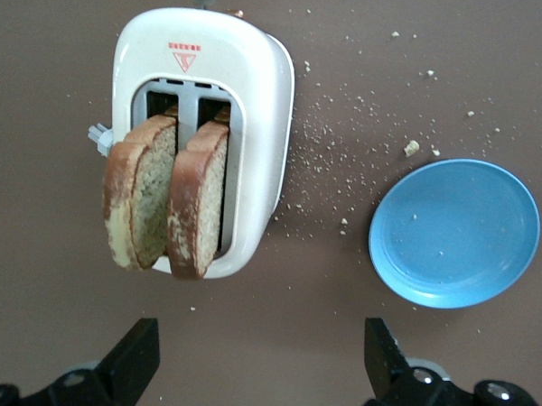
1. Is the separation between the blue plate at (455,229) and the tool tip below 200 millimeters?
no
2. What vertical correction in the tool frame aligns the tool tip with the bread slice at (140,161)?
77 millimeters up
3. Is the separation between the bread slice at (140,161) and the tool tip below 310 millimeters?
yes
